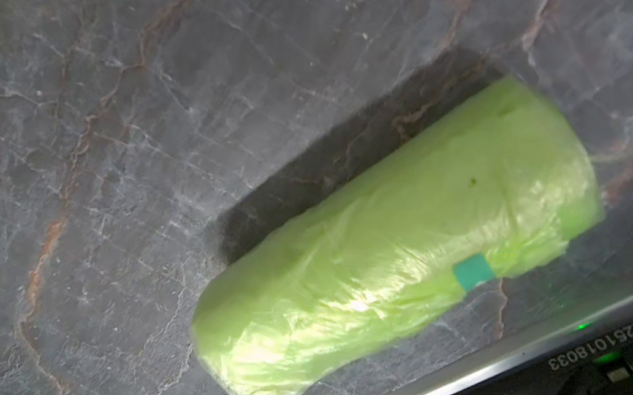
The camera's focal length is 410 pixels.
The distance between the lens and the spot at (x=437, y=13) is fifteen centimetres.
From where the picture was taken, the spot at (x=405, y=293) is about thirteen centimetres away.
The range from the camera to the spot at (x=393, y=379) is twenty-one centimetres.
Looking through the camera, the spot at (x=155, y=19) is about fifteen centimetres away.
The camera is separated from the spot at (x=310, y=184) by seventeen centimetres.
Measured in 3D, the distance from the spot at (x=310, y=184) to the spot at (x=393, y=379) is eleven centimetres.
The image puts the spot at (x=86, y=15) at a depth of fifteen centimetres.
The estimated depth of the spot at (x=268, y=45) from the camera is fifteen centimetres.
